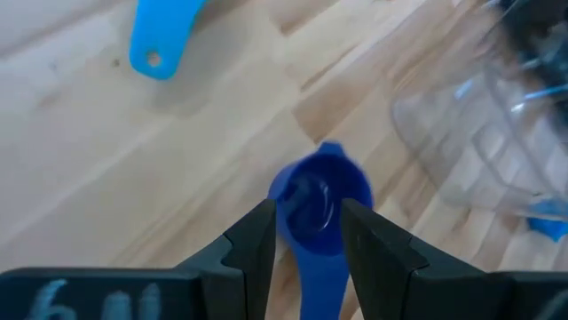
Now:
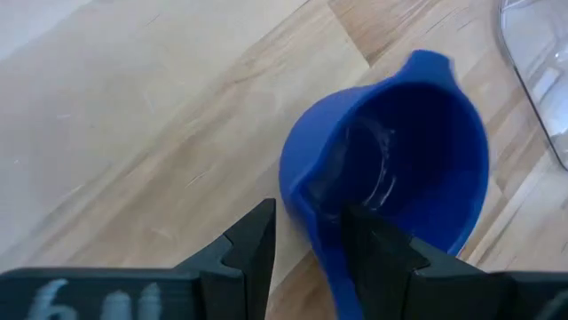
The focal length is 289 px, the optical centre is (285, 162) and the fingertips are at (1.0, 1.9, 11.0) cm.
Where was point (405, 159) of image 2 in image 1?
[336, 198]
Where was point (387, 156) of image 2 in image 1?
[327, 198]
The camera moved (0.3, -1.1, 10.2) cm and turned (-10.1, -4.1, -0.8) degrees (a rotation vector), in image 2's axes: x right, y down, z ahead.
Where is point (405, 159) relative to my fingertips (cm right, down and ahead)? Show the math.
Match in image 1: (336, 198)
Lens distortion: small
With the camera's turn undone = (336, 198) rotated by (10.1, 4.1, 0.8) degrees = (357, 148)
Shift in x = 357 - 405 = -48 px
Pixels from centre = 357 - 285 = 72 px
Depth = (focal length * move right - pixels from centre * move ahead) / shift = (289 * 0.3 - 72 * 10.2) / (-48) = (86.7 - 734.4) / (-48) = -647.7 / (-48) = 13.5 cm
Right of the camera = (x - centre x) * depth / focal length = (405 - 285) * 13.5 / 289 = 5.6 cm
Down from the camera = (y - centre y) * depth / focal length = (159 - 162) * 13.5 / 289 = -0.1 cm
From the fingertips = (right, down, depth) - fingertips = (5.6, -0.1, 13.5) - (1.0, 1.9, 11.0) = (4.6, -2.0, 2.5) cm
Would the fingertips close on that exact spot? no
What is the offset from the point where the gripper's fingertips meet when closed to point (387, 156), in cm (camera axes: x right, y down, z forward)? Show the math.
Match in image 1: (327, 198)
Lens distortion: small
With the camera's turn undone = (327, 198) rotated by (10.1, 4.1, 0.8) degrees = (348, 148)
Shift in x = 348 - 387 = -39 px
Pixels from centre = 348 - 285 = 63 px
Depth = (focal length * move right - pixels from centre * move ahead) / shift = (289 * 0.3 - 63 * 10.2) / (-39) = (86.7 - 642.6) / (-39) = -555.9 / (-39) = 14.3 cm
Right of the camera = (x - centre x) * depth / focal length = (387 - 285) * 14.3 / 289 = 5.0 cm
Down from the camera = (y - centre y) * depth / focal length = (156 - 162) * 14.3 / 289 = -0.3 cm
From the fingertips = (right, down, depth) - fingertips = (5.0, -0.3, 14.3) - (1.0, 1.9, 11.0) = (4.0, -2.2, 3.3) cm
Would the fingertips close on that exact spot? no
